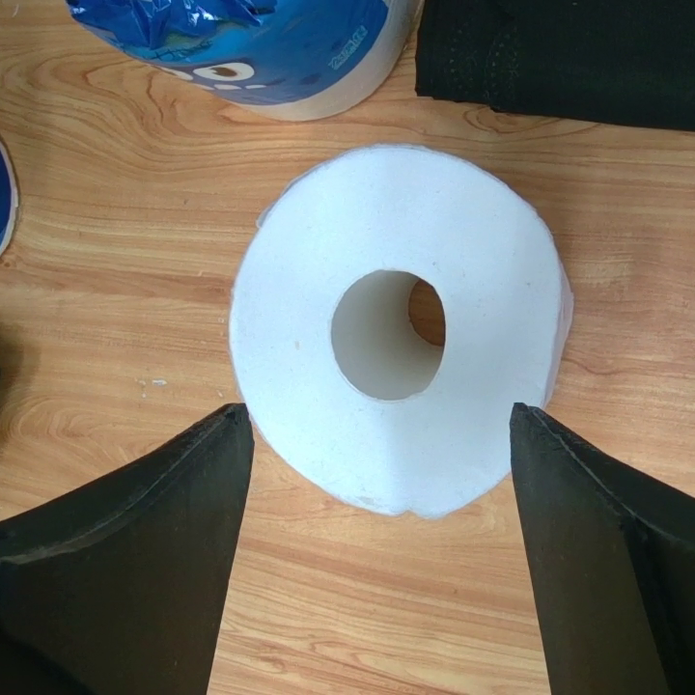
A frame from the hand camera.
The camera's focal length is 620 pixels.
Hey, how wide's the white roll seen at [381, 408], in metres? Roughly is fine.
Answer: 0.10 m
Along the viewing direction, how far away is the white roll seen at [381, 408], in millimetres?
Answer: 192 mm
